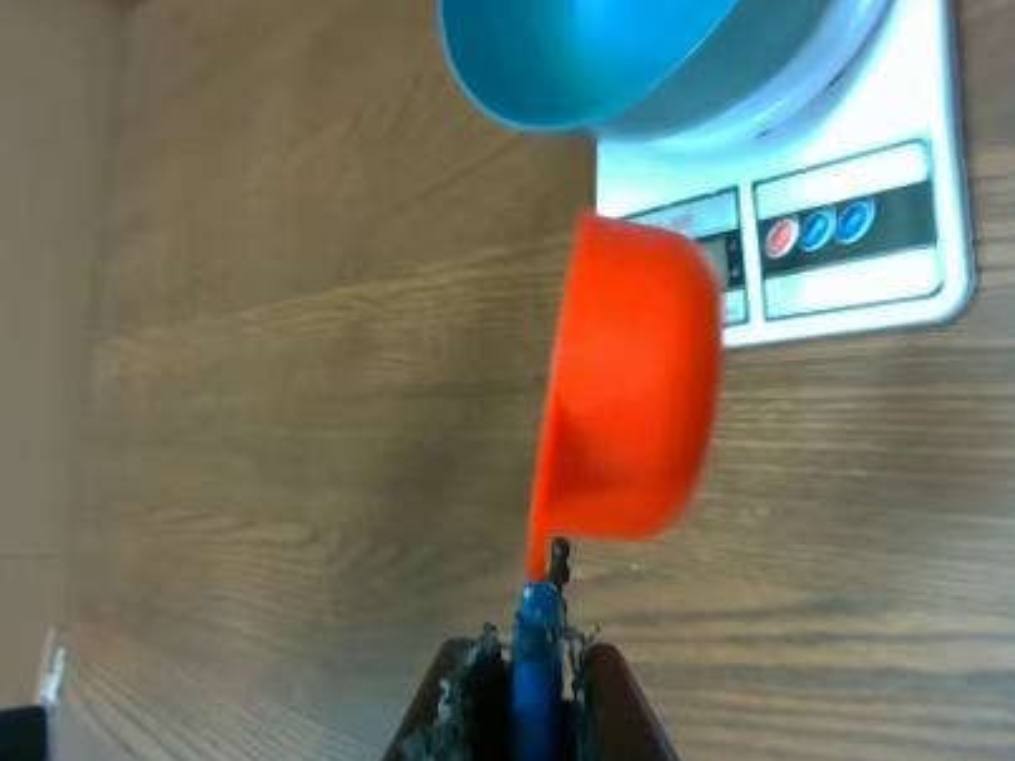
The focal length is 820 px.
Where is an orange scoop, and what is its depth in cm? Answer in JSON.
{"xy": [633, 386], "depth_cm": 13.5}
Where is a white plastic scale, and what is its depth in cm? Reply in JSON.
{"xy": [812, 185], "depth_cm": 30.6}
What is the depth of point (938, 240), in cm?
27.6
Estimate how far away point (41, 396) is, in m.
0.836
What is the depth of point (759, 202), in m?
0.320
